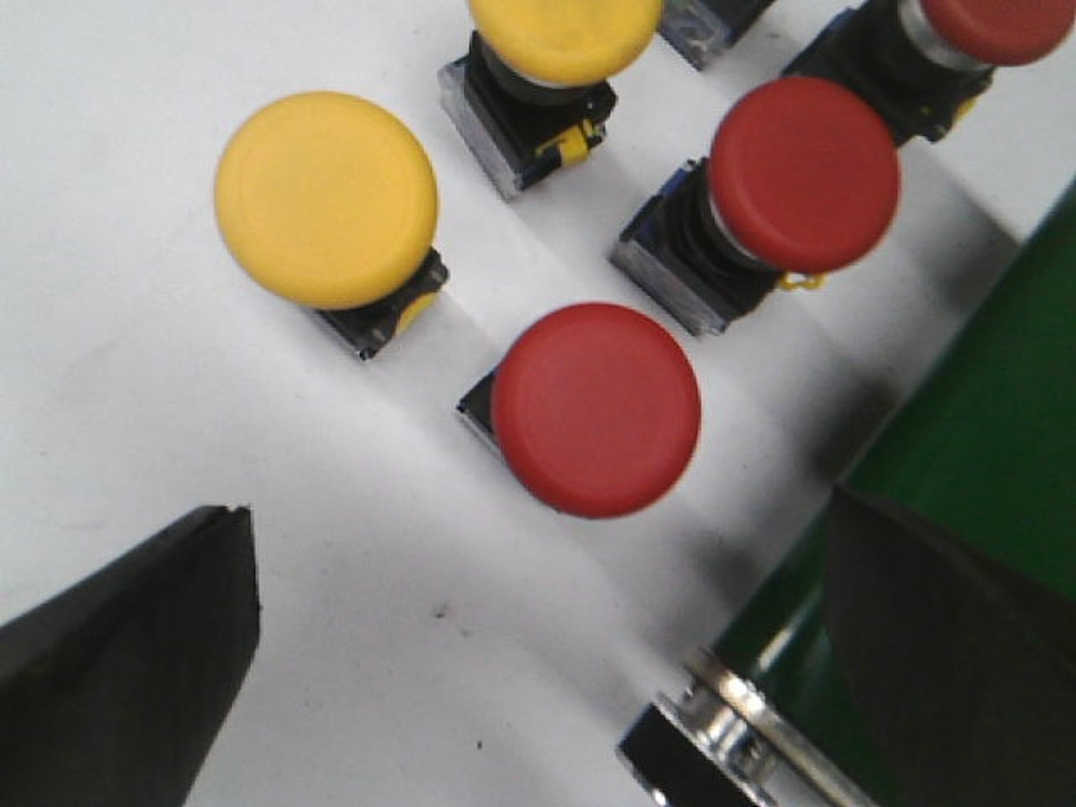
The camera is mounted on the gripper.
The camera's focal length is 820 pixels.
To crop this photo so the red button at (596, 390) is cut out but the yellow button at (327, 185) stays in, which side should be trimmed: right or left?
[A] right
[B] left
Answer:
[A] right
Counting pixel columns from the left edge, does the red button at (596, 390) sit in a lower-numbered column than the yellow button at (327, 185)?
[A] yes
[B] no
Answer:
[B] no
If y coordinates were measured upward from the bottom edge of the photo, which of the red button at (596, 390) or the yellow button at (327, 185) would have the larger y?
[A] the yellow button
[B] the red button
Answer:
[A] the yellow button
